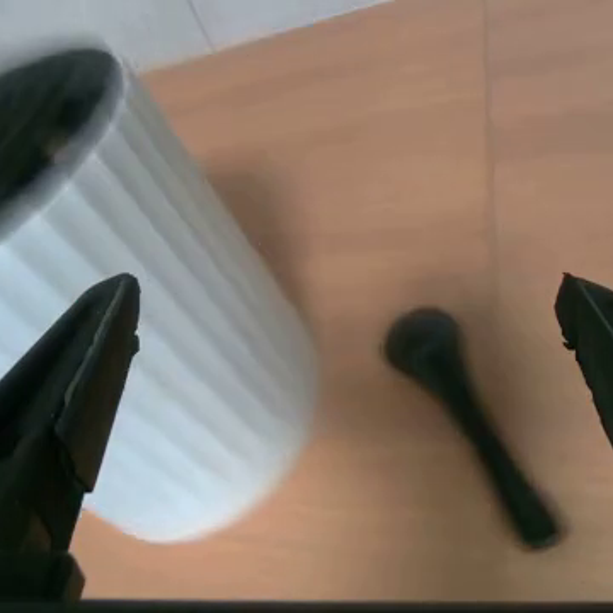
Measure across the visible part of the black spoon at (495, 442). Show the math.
True span ≈ 13.8 cm
Opposite edges: (403, 315), (559, 530)
Apparent span = √((559 − 403)² + (530 − 315)²) = 266 px
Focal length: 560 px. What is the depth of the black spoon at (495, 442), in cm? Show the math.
Distance = focal length × true span / apparent span = 560 × 13.8 / 266 = 29.1 cm
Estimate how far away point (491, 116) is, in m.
0.431
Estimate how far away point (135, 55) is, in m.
0.661
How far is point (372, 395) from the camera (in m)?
0.318
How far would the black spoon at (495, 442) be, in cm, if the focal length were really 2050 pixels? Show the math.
Distance = focal length × true span / apparent span = 2050 × 13.8 / 266 = 106.4 cm
